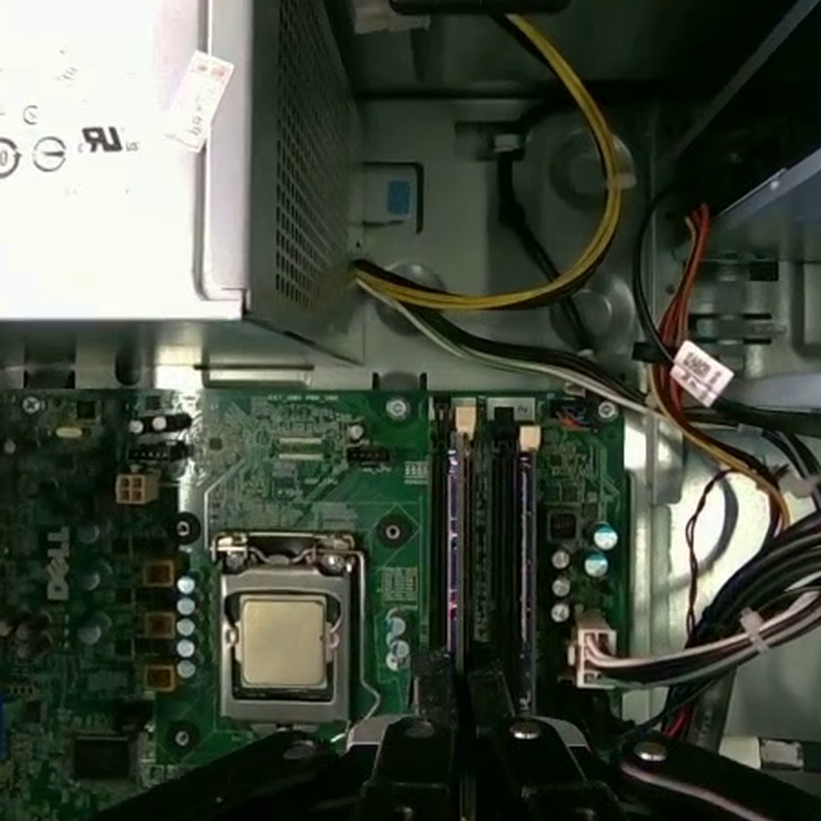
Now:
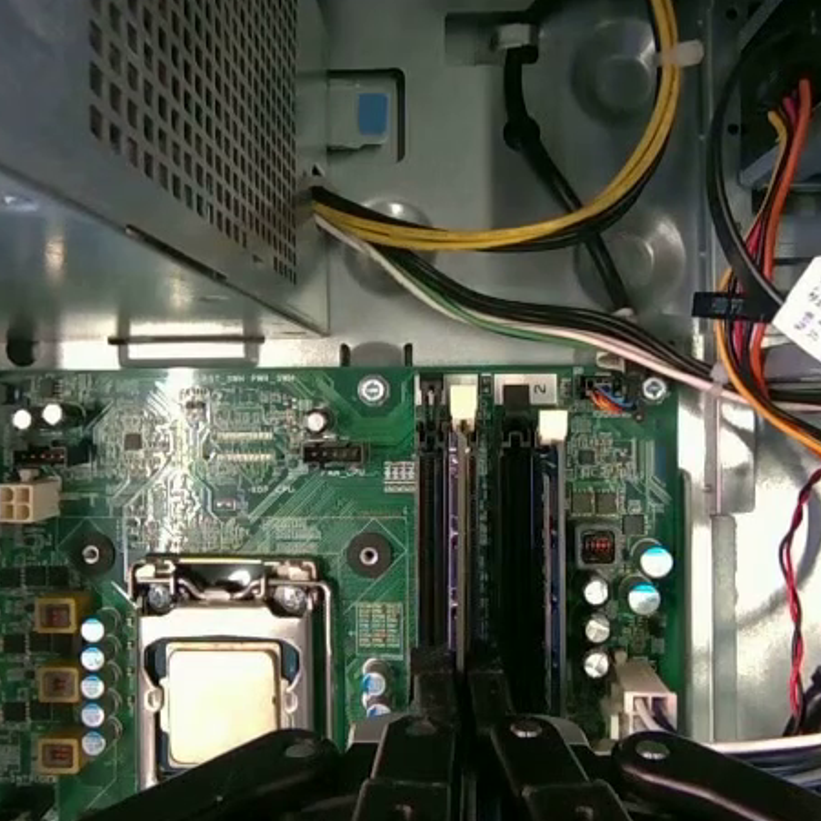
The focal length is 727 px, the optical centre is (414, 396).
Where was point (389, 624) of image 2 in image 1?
[407, 583]
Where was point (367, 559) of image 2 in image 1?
[391, 534]
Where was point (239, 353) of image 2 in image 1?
[294, 377]
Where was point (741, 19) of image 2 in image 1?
[676, 134]
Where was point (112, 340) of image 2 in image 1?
[196, 366]
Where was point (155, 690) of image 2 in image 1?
[232, 630]
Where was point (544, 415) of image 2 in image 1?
[524, 429]
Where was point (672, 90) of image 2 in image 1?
[615, 203]
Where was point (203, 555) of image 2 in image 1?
[268, 530]
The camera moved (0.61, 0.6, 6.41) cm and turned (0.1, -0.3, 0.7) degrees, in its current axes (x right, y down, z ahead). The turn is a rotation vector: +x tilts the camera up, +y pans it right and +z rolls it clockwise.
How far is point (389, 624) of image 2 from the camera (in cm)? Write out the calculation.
Same point in image 1: (407, 583)
Lens distortion: small
Without the rotation = (407, 583) rotated by (-0.1, 0.3, -0.7) degrees = (413, 584)
Shift in y = 584 − 624 = -40 px
Pixels from centre = 584 − 396 = 188 px
Depth = (focal length × move down − pixels from centre × move ahead) / shift = (727 × 0.6 − 188 × 6.41) / (-40) = (436.2 − 1205.08) / (-40) = -768.88 / (-40) = 19.2 cm
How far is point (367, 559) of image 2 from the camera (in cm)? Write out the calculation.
Same point in image 1: (391, 534)
Lens distortion: small
Without the rotation = (391, 534) rotated by (-0.1, 0.3, -0.7) degrees = (396, 536)
Shift in x = 396 − 367 = 29 px
Pixels from centre = 396 − 414 = -18 px
Depth = (focal length × move right − pixels from centre × move ahead) / shift = (727 × 0.61 − (-18) × 6.41) / 29 = (443.47 − (-115.38)) / 29 = 558.85 / 29 = 19.3 cm
